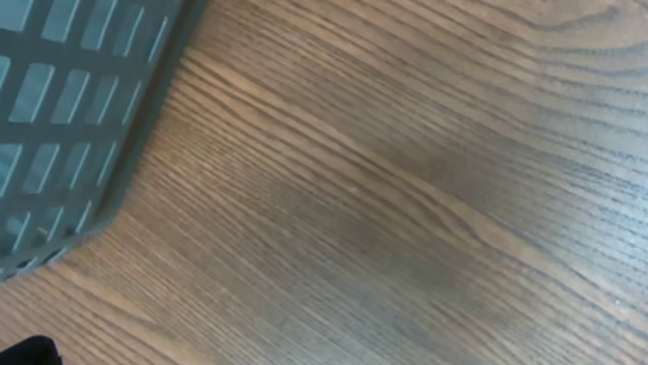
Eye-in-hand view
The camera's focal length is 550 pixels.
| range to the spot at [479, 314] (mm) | 291 |
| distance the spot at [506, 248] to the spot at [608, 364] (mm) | 75 |
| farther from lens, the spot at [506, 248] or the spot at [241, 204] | spot at [241, 204] |
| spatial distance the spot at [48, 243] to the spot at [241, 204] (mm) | 106 |
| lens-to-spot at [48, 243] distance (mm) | 301 |
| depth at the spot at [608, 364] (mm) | 272 |
